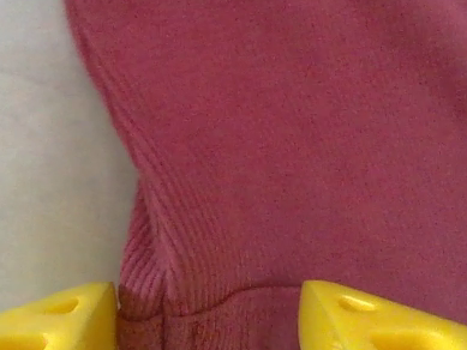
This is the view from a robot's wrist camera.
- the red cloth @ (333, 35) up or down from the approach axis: Up
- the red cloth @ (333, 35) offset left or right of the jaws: Right by 30 millimetres
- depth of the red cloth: 113 millimetres
